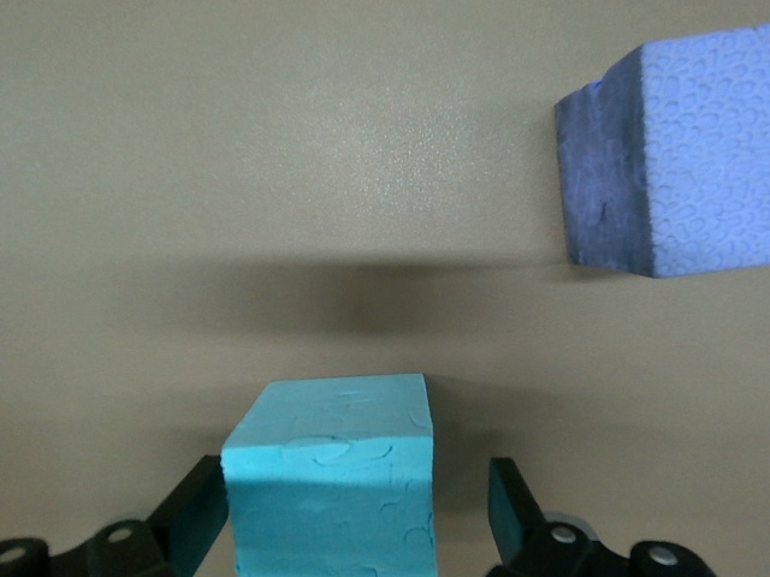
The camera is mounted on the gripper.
Prompt: For alignment with the block seen at [664, 138], how should the TCP move across and up or down in its own frame? Give it in cm. Digits only. Use signs: + is right and up.
Response: 7.9, 10.5

